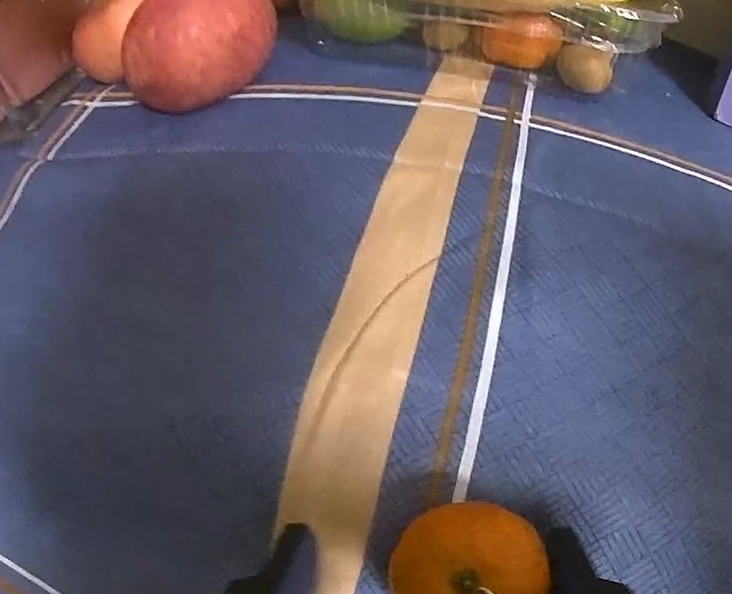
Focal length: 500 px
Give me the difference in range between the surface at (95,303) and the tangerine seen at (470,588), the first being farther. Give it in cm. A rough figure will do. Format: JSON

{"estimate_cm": 8}

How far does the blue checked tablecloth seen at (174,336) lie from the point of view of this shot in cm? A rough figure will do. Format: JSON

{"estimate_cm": 15}

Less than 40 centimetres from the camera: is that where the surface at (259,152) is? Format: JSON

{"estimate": true}

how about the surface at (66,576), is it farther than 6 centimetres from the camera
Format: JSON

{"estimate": true}

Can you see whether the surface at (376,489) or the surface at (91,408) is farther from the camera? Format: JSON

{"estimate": "surface at (91,408)"}

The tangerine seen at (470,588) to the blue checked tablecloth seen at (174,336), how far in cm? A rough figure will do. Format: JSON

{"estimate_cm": 12}

